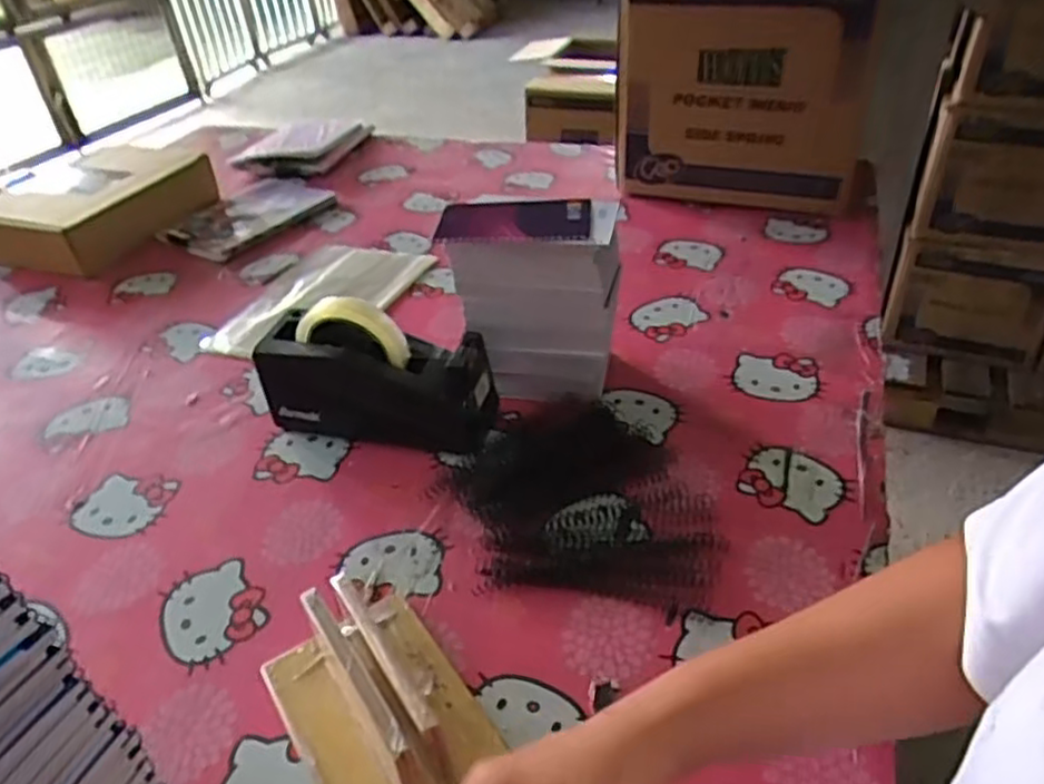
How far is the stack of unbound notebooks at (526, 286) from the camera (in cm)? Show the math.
Edge pixels: (526, 199), (526, 399)
True size ≈ 18.6 cm
Apparent size = 399 - 199 = 200 px
Focal length ≈ 770 px
Depth = focal length * true size / apparent size = 770 * 18.6 / 200 = 71.6 cm
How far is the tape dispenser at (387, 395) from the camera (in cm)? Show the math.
Edge pixels: (254, 366), (499, 398)
True size ≈ 22.3 cm
Apparent size = sqrt((499 - 254)^2 + (398 - 366)^2) = 247 px
Depth = focal length * true size / apparent size = 770 * 22.3 / 247 = 69.5 cm
